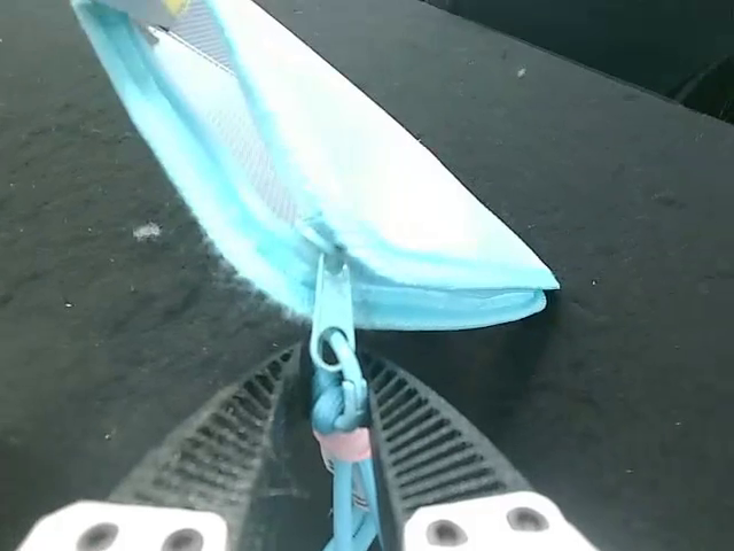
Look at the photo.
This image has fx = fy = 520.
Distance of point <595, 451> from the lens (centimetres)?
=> 20.3 cm.
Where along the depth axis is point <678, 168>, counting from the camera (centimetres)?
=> 32.4 cm.
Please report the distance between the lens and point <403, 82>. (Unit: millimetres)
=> 384 mm.
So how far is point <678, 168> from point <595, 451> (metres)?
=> 0.210 m.
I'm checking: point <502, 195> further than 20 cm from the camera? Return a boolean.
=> True
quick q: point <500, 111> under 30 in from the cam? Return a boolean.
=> True
